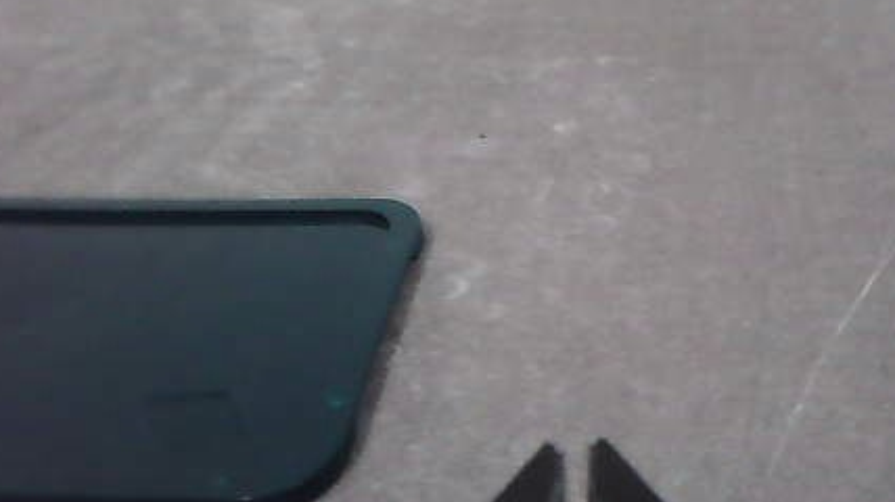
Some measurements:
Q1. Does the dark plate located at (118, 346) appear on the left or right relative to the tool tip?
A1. left

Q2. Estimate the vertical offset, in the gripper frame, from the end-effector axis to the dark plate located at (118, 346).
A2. down by 7.7 cm

